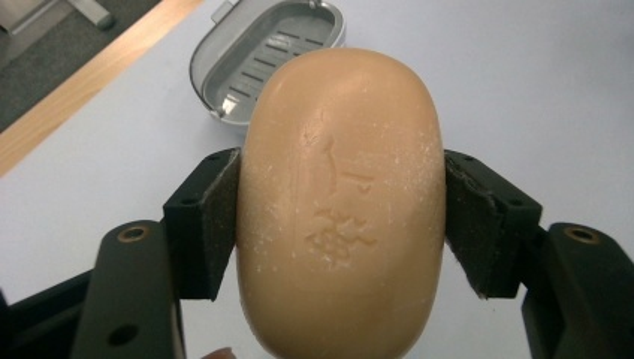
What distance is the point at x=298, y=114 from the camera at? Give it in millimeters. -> 89 mm.
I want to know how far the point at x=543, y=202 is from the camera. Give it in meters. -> 0.241 m.
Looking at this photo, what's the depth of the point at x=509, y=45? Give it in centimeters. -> 28.6 cm.
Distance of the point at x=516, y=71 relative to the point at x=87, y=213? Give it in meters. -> 0.382 m.
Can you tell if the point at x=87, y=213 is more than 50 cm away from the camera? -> No.
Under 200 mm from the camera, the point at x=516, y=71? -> No.
